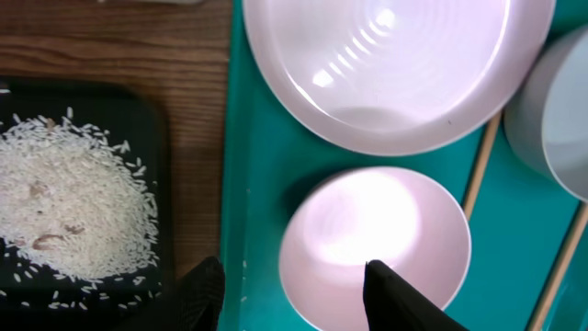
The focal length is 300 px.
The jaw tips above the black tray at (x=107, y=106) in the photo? No.
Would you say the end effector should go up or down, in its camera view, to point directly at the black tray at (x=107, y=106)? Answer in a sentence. I'd say up.
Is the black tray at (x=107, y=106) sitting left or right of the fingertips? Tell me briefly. From what I can see, left.
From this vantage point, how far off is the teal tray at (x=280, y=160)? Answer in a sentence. It's roughly 21.3 centimetres from the lens.
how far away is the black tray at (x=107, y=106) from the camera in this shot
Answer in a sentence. I'd estimate 19.8 centimetres.
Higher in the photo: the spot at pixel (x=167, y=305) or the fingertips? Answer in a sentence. The fingertips are higher in the photo.
